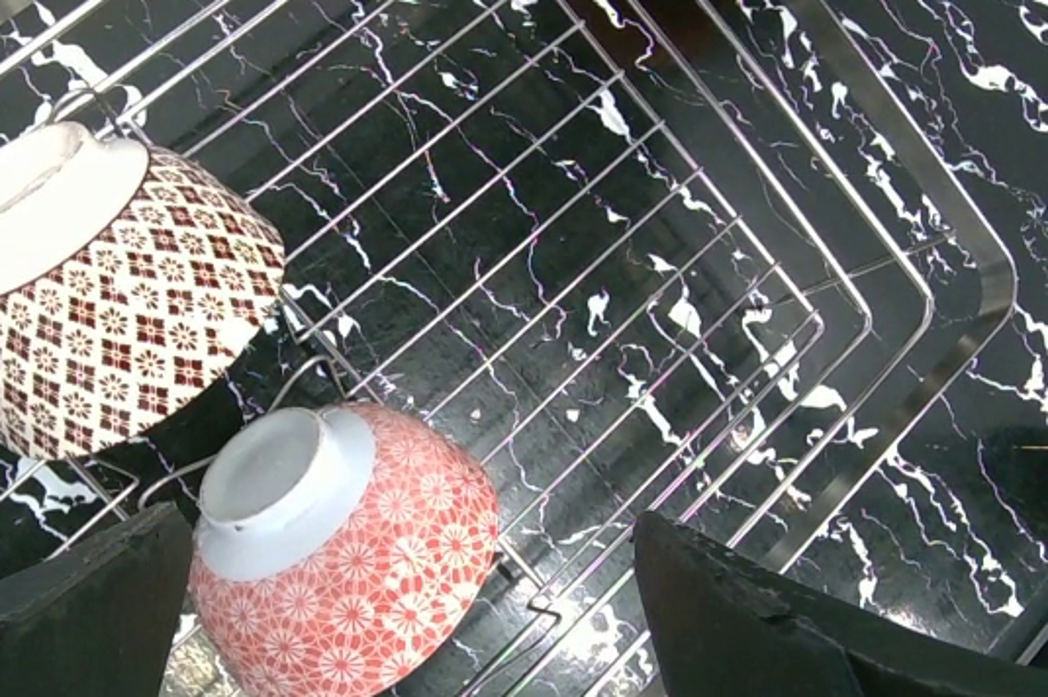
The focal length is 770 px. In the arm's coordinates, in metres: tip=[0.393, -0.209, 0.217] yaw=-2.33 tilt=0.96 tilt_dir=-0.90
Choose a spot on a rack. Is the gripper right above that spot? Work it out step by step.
Rack: pixel (567, 267)
Spot straight below the gripper: (361, 508)
Gap right in the image ≈ 0.115 m
Gap up in the image ≈ 0.114 m
Image right, in the arm's axes = (cos(yaw), sin(yaw)) = (cos(-2.33), sin(-2.33)) = (-0.688, -0.725)
Image up, in the arm's axes = (-sin(yaw), cos(yaw)) = (0.725, -0.688)
Move = gap right · image right + gap up · image up = 0.115 · (-0.688, -0.725) + 0.114 · (0.725, -0.688) = (0.004, -0.162) m
New position = tip + move = (0.393, -0.209) + (0.004, -0.162) = (0.397, -0.371) m
Distance to move = √(0.004² + (-0.162)²) = 0.162 m
Lined up (within 0.02 m)? 0.162 ≥ 0.02, so no
